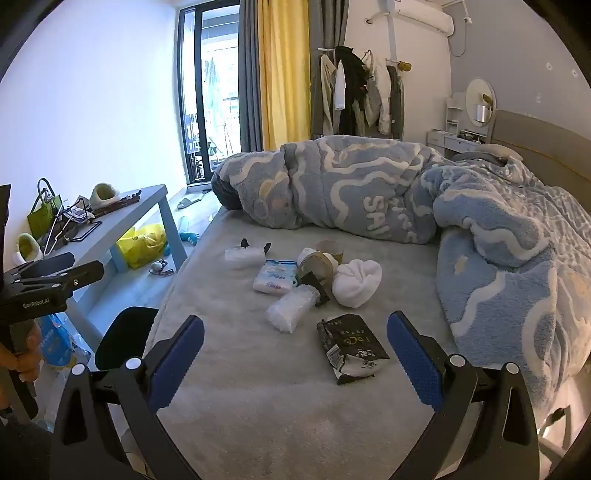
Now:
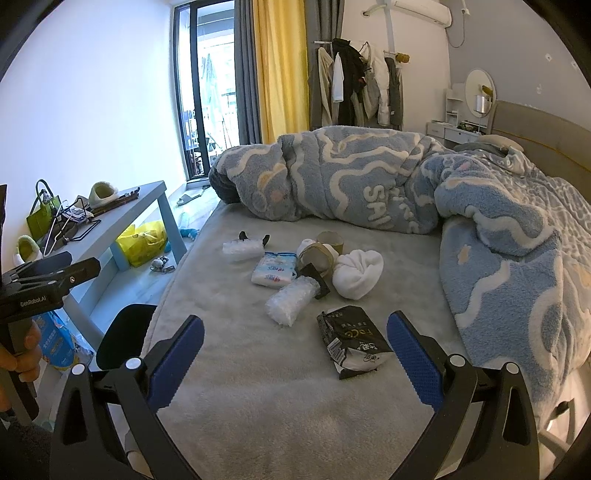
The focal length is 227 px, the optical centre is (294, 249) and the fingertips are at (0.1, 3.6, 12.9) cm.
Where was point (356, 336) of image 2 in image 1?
[354, 343]
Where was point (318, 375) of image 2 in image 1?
[317, 380]
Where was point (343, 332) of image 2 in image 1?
[342, 339]
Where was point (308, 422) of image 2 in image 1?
[307, 425]
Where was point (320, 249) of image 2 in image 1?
[321, 258]
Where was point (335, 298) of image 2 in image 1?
[334, 306]
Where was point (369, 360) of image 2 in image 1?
[367, 367]
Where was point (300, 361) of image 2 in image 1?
[299, 366]
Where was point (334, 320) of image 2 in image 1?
[333, 328]
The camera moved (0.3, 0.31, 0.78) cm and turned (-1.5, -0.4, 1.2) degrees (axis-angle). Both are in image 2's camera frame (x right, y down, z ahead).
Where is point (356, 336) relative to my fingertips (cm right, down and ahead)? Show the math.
In image 1: (354, 343)
Lens distortion: small
With the camera's turn undone = (354, 343) rotated by (1.5, 0.4, -1.2) degrees = (357, 335)
Disparity in x = 357 - 356 = 1 px, too small to triangulate
Depth ≈ 20.6 cm
Right of the camera ≈ 6.0 cm
Down from the camera ≈ 8.6 cm
Offset = (right, down, depth) - fingertips = (6.0, 8.6, 20.6) - (0.1, 3.6, 12.9) = (5.9, 5.0, 7.7) cm
Between the fingers? no
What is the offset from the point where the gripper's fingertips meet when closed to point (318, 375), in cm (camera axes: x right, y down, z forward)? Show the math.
In image 1: (317, 380)
Lens distortion: too large to triangulate
Depth ≈ 19.1 cm
Right of the camera ≈ 2.3 cm
Down from the camera ≈ 12.0 cm
Offset = (right, down, depth) - fingertips = (2.3, 12.0, 19.1) - (0.1, 3.6, 12.9) = (2.2, 8.4, 6.2) cm
Between the fingers? no
